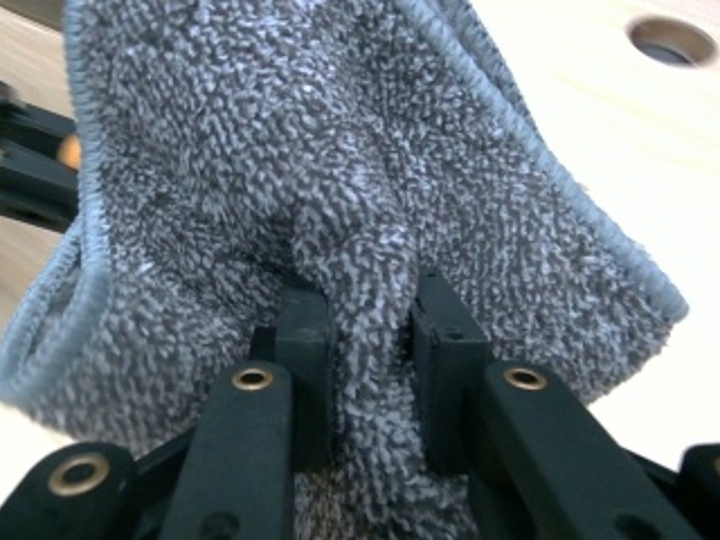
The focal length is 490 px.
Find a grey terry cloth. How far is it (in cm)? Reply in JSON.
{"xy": [311, 142], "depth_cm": 9.3}
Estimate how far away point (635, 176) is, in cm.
23.7
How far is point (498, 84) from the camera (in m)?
0.122
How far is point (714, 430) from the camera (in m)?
0.174
